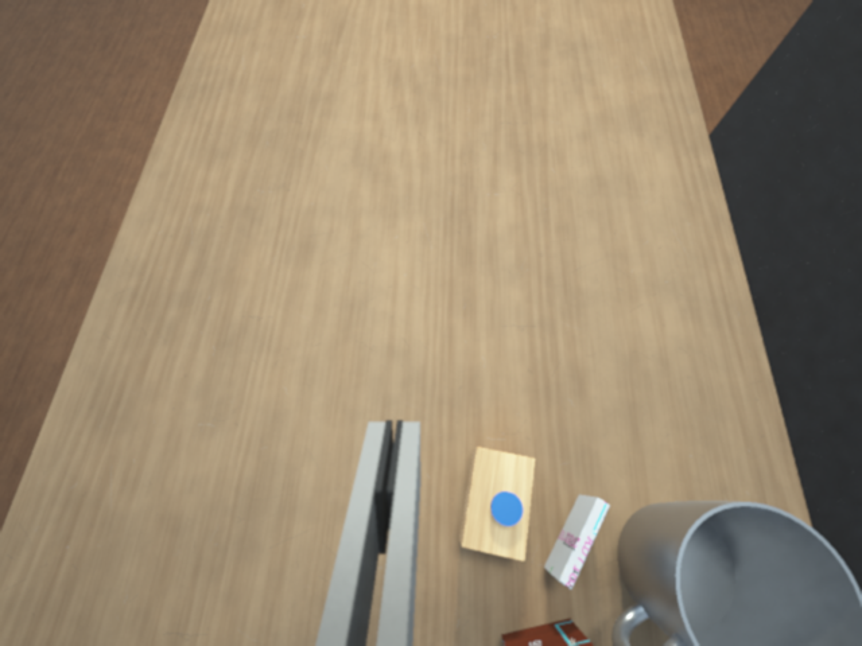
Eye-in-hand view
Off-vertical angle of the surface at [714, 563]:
90°
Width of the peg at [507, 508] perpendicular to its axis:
2.1 centimeters
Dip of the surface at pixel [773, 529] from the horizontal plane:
87°
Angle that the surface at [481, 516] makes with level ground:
0°
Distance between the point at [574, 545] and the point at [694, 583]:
10.1 centimeters
